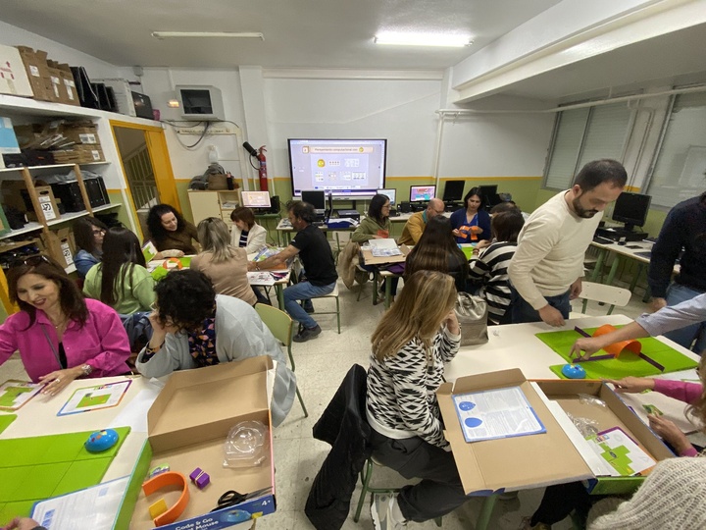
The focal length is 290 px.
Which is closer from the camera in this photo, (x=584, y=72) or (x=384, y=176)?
(x=584, y=72)

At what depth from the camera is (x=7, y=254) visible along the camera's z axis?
107 inches

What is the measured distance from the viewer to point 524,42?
305cm

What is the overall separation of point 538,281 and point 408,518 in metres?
1.42

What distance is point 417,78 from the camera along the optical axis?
502cm

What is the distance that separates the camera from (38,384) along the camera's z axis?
1309mm

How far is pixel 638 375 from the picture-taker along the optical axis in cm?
129

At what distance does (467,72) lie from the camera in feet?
14.2

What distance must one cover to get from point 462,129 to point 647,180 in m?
2.75

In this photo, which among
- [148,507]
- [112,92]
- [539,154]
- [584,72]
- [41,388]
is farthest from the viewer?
[539,154]

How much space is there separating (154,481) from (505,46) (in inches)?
182

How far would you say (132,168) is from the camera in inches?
226

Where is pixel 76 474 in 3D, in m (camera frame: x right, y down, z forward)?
(-0.89, 0.67, 0.95)

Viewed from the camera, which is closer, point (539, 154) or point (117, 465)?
point (117, 465)

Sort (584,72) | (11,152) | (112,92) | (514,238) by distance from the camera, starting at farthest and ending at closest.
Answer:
(112,92), (584,72), (11,152), (514,238)

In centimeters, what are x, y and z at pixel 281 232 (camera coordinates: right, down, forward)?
(-116, -54, 481)

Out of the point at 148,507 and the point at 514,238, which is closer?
the point at 148,507

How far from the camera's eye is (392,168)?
5.55 m

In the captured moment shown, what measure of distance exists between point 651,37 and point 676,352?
7.19 feet

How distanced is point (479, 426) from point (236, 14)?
12.6 ft

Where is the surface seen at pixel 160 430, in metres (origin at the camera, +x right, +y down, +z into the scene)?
(-0.69, 0.59, 1.06)

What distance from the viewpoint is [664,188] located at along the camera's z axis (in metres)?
3.76

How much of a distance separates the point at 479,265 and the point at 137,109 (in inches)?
202
